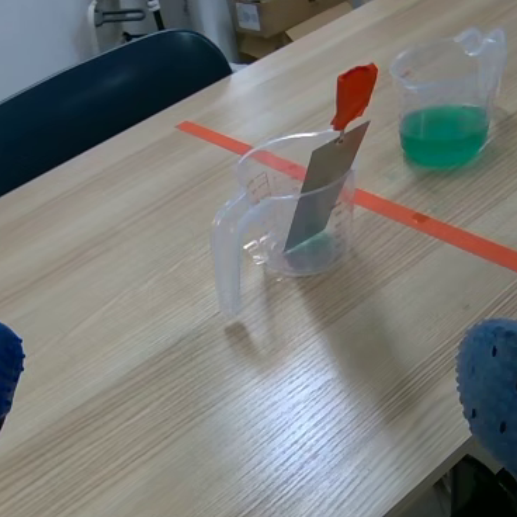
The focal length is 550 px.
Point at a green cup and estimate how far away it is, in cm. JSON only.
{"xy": [446, 115], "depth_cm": 47.0}
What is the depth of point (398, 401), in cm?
34.3
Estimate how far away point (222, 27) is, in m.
2.31
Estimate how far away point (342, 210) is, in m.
0.41
